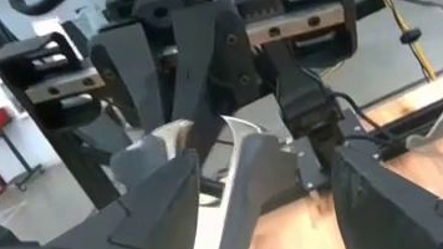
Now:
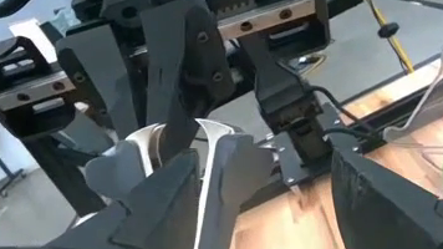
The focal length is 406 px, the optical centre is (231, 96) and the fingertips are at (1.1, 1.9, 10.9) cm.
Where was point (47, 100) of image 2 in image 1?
[75, 95]
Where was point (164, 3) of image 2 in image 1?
[194, 4]
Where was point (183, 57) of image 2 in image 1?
[211, 59]
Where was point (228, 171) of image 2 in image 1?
[252, 171]
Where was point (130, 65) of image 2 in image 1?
[158, 64]
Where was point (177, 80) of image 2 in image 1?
[204, 80]
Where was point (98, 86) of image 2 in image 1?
[127, 83]
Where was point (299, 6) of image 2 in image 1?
[328, 14]
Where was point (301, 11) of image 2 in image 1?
[330, 20]
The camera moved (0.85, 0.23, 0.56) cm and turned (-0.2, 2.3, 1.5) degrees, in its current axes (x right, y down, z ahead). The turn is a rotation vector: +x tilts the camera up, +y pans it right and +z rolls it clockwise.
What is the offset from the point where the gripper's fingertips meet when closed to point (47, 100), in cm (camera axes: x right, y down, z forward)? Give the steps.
Same point in image 1: (75, 95)
Lens distortion: small
Without the rotation = (75, 95) rotated by (0.2, -2.3, -1.5) degrees = (56, 98)
Shift in x = 56 - 47 = 9 px, too small to triangulate
Estimated depth ~ 22.0 cm
Right of the camera = (x - centre x) * depth / focal length = (47 - 231) * 22.0 / 406 = -10.0 cm
Down from the camera = (y - centre y) * depth / focal length = (100 - 96) * 22.0 / 406 = 0.2 cm
From the fingertips = (right, down, depth) - fingertips = (-10.0, 0.2, 22.0) - (1.1, 1.9, 10.9) = (-11.1, -1.7, 11.1) cm
If I closed now, would that point be between the fingertips? no
